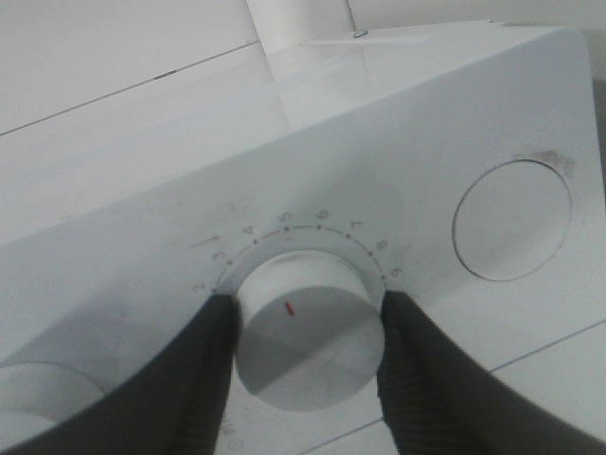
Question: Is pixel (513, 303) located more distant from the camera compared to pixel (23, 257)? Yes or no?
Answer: yes

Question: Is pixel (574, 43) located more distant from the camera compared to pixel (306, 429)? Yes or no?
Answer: no

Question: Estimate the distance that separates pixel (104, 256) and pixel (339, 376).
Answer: approx. 0.064 m

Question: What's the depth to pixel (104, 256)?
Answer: approx. 0.115 m

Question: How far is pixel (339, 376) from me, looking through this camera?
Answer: approx. 0.114 m

